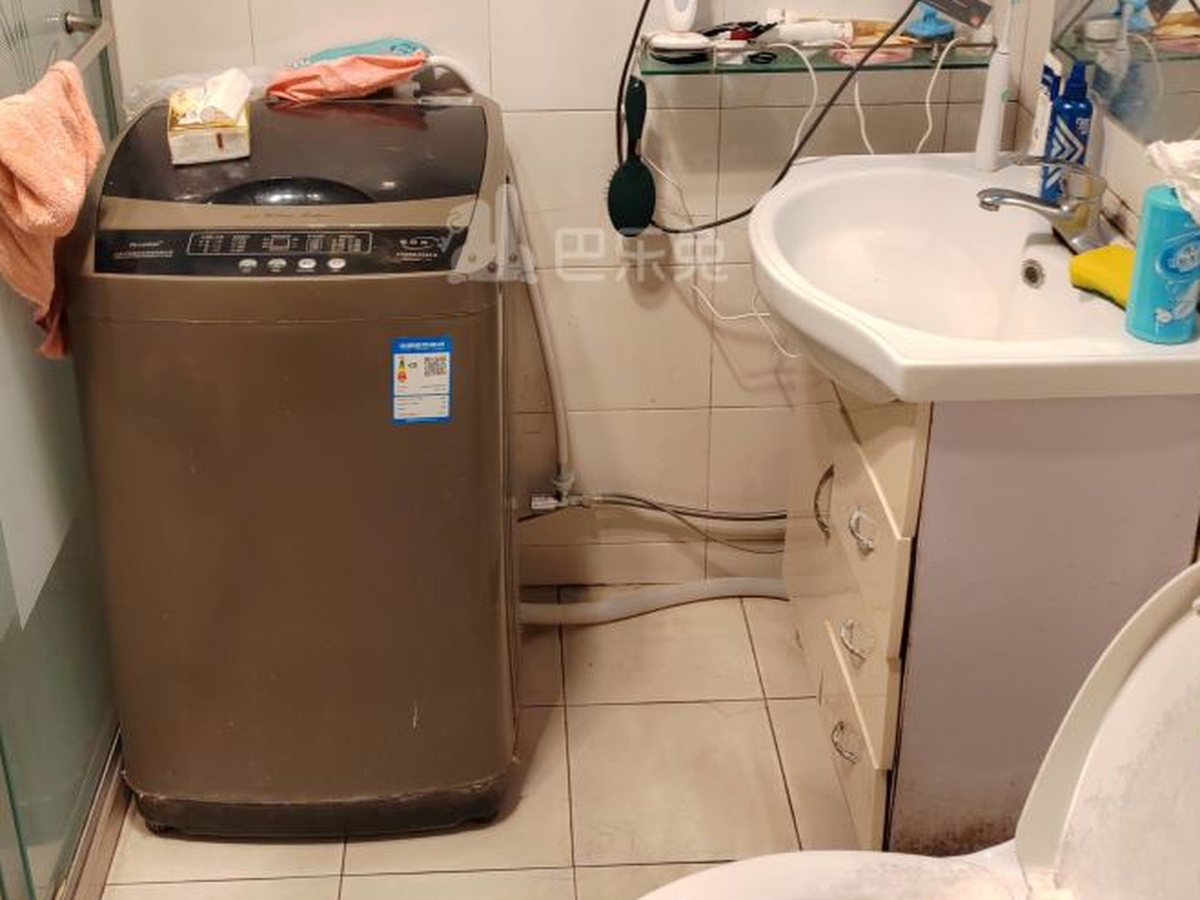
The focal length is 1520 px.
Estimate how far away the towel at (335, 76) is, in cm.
203.6
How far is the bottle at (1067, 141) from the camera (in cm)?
190.3
